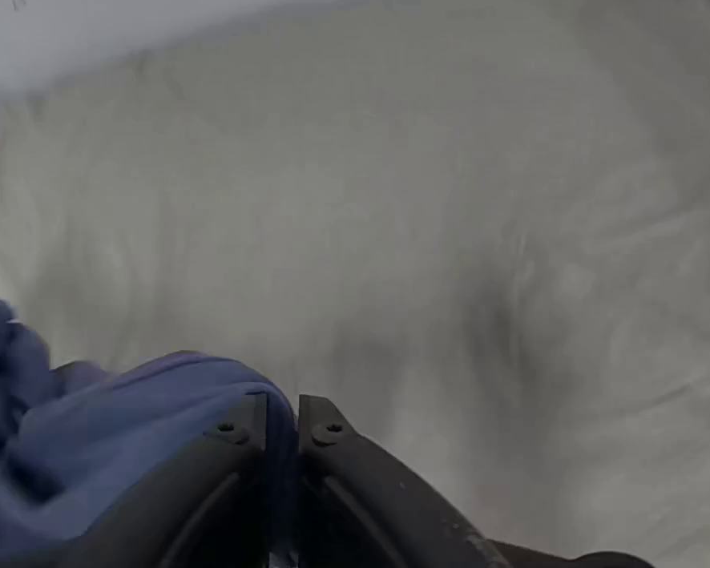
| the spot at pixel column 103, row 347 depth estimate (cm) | 43 |
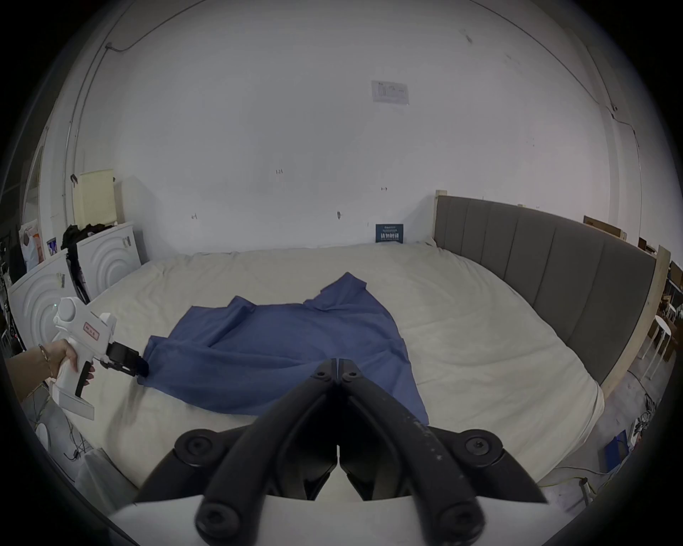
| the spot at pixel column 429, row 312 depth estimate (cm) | 50 |
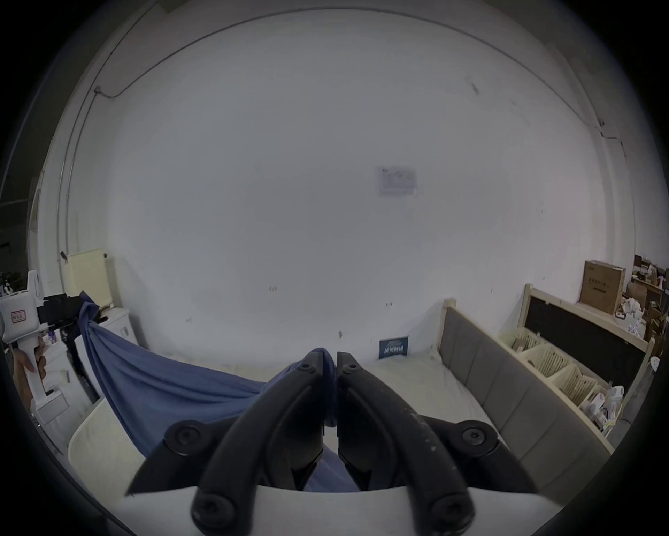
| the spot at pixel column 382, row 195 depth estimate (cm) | 93 |
